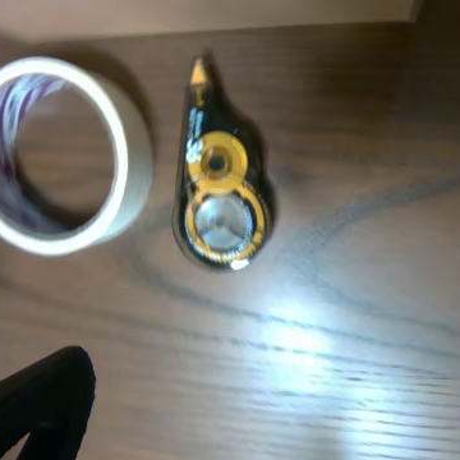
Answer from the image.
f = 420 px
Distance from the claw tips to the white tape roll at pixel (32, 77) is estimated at 19.0 cm.
